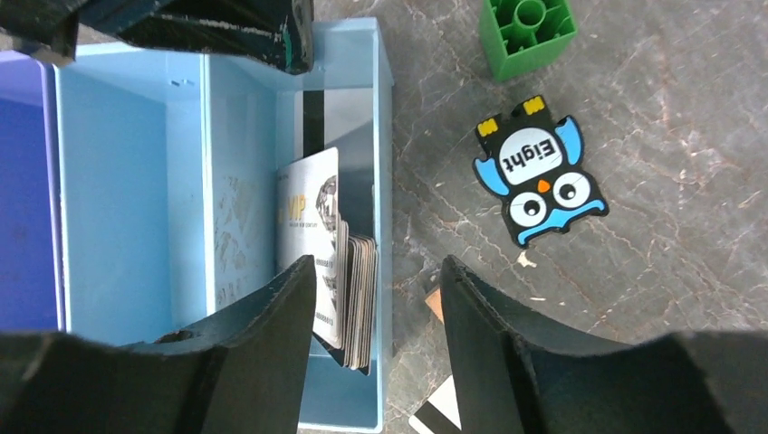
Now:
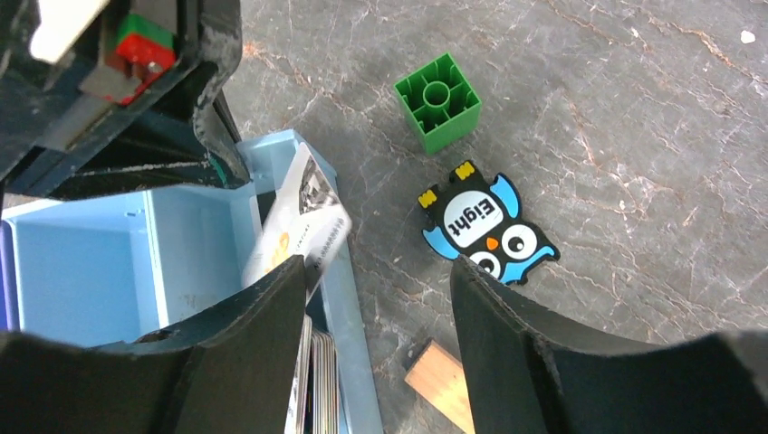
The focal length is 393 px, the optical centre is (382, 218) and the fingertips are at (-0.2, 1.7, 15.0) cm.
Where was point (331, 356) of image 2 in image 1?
[373, 259]
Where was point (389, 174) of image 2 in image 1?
[449, 95]
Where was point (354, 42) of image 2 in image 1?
out of view
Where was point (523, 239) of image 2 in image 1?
[576, 188]
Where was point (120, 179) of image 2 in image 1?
[185, 34]
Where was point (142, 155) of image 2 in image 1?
[221, 9]
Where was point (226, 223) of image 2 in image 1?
[270, 116]
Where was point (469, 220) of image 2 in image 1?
[526, 158]
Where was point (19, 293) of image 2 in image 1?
[61, 155]
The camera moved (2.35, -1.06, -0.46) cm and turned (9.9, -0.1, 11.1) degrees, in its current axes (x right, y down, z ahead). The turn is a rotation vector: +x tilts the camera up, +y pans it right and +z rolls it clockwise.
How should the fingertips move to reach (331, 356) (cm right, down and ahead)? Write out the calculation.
Match in image 1: (373, 259)
Lens distortion: small
Corrected for the turn = (373, 259) rotated by (-9.9, 0.1, -11.1) degrees = (388, 330)
Parallax in x = 388 - 331 = 57 px
Pixels from centre = 388 - 382 = 6 px
Depth = (focal length * move right - pixels from centre * move ahead) / parallax = (393 * 2.35 - 6 * (-0.46)) / 57 = (923.55 - (-2.76)) / 57 = 926.31 / 57 = 16.3 cm
Right of the camera = (x - centre x) * depth / focal length = (331 - 382) * 16.3 / 393 = -2.1 cm
Down from the camera = (y - centre y) * depth / focal length = (356 - 218) * 16.3 / 393 = 5.7 cm
Offset = (right, down, depth) - fingertips = (-2.1, 5.7, 16.3) - (-0.2, 1.7, 15.0) = (-1.9, 4.0, 1.3) cm
Would closing now pinch that exact spot? no
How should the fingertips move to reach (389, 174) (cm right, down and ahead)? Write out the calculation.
Match in image 1: (449, 95)
Lens distortion: small
Corrected for the turn = (449, 95) rotated by (-9.9, 0.1, -11.1) degrees = (429, 156)
Parallax in x = 429 - 389 = 40 px
Pixels from centre = 429 - 382 = 47 px
Depth = (focal length * move right - pixels from centre * move ahead) / parallax = (393 * 2.35 - 47 * (-0.46)) / 40 = (923.55 - (-21.62)) / 40 = 945.17 / 40 = 23.6 cm
Right of the camera = (x - centre x) * depth / focal length = (389 - 382) * 23.6 / 393 = 0.4 cm
Down from the camera = (y - centre y) * depth / focal length = (174 - 218) * 23.6 / 393 = -2.6 cm
Offset = (right, down, depth) - fingertips = (0.4, -2.6, 23.6) - (-0.2, 1.7, 15.0) = (0.6, -4.3, 8.6) cm
Would closing now pinch that exact spot? no
